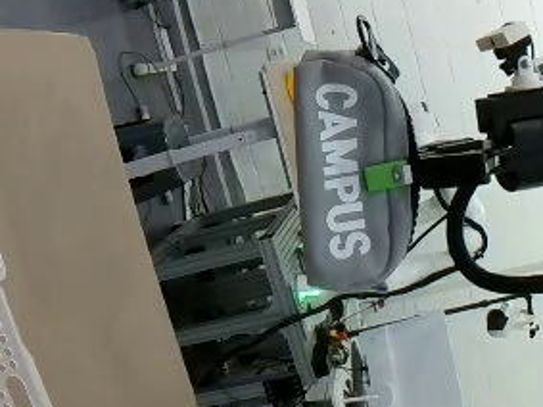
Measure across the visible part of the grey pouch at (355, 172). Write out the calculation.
Actual size ≈ 20.2 cm
Edge pixels: (351, 53), (359, 289)
Size in the image = √((359 − 351)² + (289 − 53)²) = 236 px
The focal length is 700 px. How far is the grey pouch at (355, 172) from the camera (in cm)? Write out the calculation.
Distance from the camera = focal length × actual size ÷ size in the image = 700 × 20.2 ÷ 236 = 59.9 cm
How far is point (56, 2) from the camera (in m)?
2.43
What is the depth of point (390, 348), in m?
2.51
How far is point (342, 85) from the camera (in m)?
0.56
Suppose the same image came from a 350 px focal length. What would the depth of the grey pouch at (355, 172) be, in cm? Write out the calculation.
Distance from the camera = focal length × actual size ÷ size in the image = 350 × 20.2 ÷ 236 = 30.0 cm
